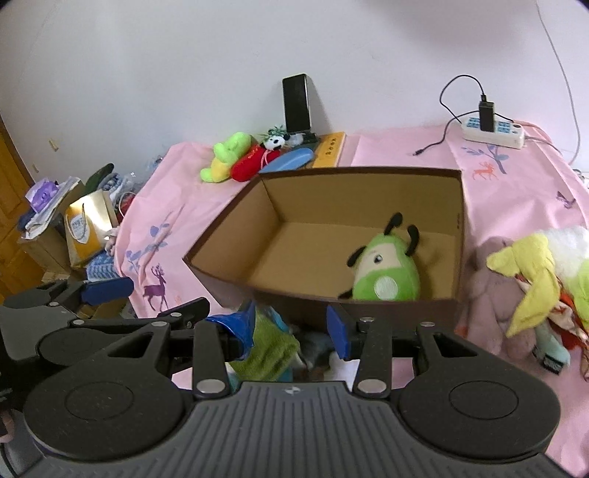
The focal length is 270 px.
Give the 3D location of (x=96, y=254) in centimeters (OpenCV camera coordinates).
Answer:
(-63.6, 5.0, 72.1)

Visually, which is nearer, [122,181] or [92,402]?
[92,402]

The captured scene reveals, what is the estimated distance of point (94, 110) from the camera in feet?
2.773

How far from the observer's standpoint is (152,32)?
592mm

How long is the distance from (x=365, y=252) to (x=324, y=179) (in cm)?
13.6

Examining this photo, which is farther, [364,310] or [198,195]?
[198,195]

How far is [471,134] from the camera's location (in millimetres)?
515

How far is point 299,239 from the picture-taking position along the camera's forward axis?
0.451 metres

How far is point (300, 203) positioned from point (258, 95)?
1.468 ft

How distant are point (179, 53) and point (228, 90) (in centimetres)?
21.4

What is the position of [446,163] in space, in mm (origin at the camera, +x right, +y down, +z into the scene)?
(314, -157, 486)

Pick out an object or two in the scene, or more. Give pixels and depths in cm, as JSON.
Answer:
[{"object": "mauve plush", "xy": [493, 294], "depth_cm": 23.0}]

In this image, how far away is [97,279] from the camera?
0.707 meters

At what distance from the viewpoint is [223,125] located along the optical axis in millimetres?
797

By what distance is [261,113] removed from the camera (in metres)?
0.738

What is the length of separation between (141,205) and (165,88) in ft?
1.318

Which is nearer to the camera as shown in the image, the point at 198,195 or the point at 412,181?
the point at 412,181

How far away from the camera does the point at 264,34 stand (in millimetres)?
563
